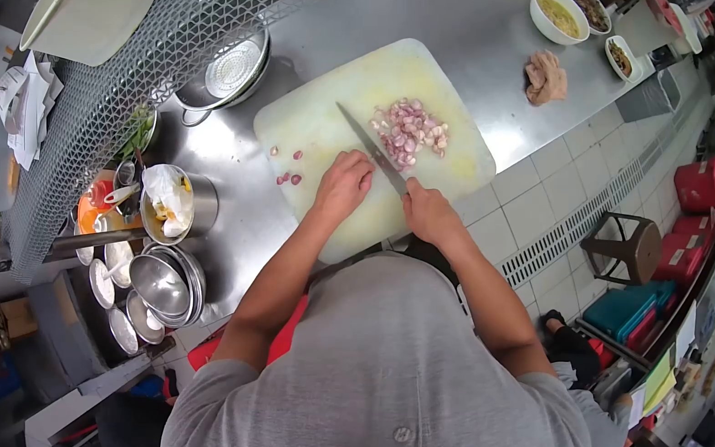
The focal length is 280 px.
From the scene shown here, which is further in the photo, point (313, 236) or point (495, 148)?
point (495, 148)

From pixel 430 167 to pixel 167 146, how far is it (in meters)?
0.601

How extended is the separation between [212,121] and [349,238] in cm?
41.6

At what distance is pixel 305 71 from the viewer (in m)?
0.525

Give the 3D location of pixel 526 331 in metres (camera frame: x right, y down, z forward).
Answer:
(0.240, 0.157, 0.327)

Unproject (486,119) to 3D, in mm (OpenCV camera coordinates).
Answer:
(272, -214, 515)

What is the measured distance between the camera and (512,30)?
1.595ft

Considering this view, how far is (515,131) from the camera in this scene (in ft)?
1.661

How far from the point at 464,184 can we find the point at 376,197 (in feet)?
0.551

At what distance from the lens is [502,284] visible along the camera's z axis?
35.7 centimetres

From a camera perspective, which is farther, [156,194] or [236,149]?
[236,149]

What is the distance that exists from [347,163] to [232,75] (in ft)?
1.091

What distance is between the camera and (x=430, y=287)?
1.188ft

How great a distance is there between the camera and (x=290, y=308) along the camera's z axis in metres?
0.385

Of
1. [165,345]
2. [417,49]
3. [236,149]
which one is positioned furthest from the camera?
[165,345]

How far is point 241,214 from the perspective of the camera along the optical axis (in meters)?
0.553

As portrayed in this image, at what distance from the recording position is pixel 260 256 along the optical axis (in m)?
0.558

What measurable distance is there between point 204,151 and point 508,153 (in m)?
0.662

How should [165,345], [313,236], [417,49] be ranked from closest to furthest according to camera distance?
[313,236] → [417,49] → [165,345]

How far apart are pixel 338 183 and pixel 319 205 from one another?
48mm

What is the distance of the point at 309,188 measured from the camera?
507 mm

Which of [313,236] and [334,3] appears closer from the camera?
[313,236]

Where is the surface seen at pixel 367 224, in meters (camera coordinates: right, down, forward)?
(0.018, 0.001, 0.503)
